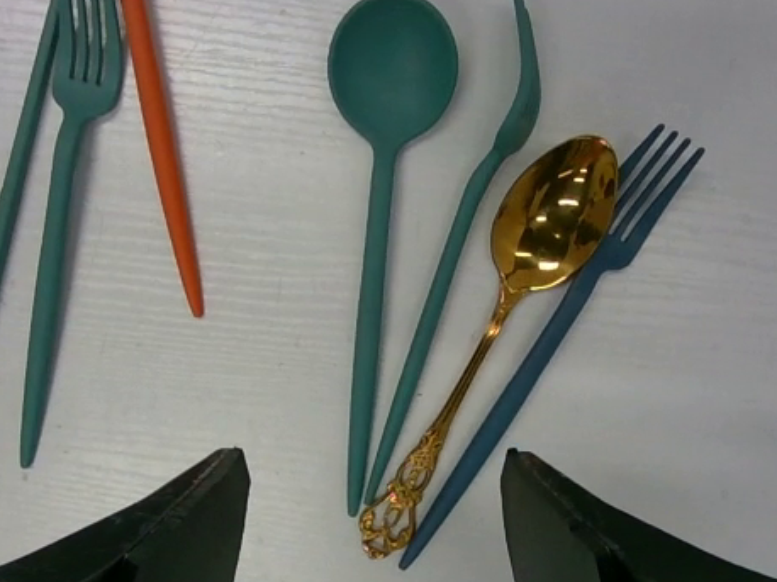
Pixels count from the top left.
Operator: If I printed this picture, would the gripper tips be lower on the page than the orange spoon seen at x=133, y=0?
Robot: yes
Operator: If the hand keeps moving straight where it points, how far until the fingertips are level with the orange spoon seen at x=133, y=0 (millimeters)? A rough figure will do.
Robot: 151
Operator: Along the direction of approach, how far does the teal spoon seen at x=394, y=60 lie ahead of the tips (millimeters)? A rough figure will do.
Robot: 128
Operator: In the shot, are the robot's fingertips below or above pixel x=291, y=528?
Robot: above
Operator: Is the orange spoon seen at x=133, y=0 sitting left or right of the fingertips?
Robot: left
